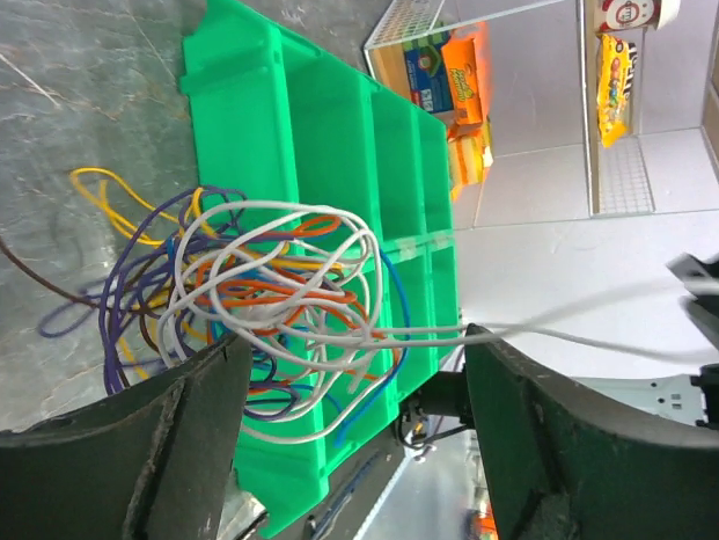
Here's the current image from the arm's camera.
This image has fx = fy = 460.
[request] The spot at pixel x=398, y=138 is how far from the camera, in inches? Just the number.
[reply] 18.3
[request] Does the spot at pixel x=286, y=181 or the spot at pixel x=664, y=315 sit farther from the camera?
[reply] spot at pixel x=664, y=315
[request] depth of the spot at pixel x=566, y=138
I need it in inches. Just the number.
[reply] 31.1
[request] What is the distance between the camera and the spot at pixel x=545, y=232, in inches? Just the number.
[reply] 32.6
